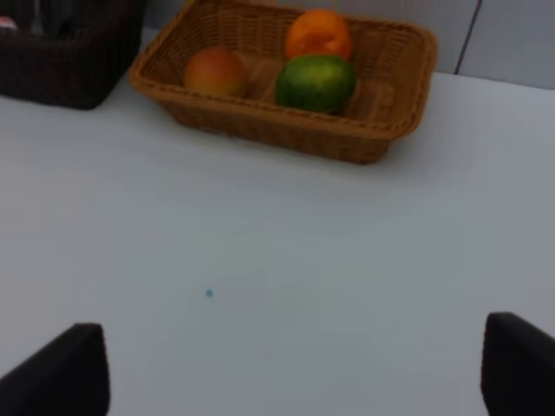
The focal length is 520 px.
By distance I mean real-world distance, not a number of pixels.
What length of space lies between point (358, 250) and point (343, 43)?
23.8 cm

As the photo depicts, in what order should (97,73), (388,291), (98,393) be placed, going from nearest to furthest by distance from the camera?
(98,393)
(388,291)
(97,73)

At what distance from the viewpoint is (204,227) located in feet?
1.581

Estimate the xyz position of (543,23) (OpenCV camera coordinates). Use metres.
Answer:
(0.279, -0.199, 0.554)

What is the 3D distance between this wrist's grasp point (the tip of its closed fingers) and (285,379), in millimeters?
284

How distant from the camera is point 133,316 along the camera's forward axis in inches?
16.67

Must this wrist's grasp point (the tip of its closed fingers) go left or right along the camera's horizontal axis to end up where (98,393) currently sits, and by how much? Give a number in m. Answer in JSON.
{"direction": "left", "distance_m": 0.044}

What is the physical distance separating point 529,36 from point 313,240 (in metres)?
0.336

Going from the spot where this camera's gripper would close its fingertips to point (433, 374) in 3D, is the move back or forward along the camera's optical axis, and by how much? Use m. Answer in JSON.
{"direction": "forward", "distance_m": 0.270}

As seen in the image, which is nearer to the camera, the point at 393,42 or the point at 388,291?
the point at 388,291

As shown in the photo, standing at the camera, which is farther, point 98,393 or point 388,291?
point 388,291

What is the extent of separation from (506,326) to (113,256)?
1.322 ft

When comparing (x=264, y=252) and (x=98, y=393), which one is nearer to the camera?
(x=98, y=393)

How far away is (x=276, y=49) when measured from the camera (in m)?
0.630

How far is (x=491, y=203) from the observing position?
1.635 ft

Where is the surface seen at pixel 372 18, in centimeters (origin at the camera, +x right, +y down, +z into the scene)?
(10.4, -21.2, 57.7)

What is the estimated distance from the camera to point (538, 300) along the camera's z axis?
430mm

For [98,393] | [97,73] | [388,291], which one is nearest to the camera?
[98,393]

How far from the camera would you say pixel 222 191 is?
51.0 cm

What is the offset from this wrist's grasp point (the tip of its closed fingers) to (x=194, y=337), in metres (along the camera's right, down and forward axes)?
(-0.070, 0.067, 0.291)

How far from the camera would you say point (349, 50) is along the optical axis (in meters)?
0.573

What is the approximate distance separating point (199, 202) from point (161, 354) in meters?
0.155

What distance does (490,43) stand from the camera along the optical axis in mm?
587

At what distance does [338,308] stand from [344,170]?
0.520 feet

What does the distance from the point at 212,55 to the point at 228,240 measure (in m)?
0.210

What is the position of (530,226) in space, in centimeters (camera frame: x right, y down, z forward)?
(22.9, 1.3, 47.9)

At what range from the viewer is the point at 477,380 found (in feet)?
1.268
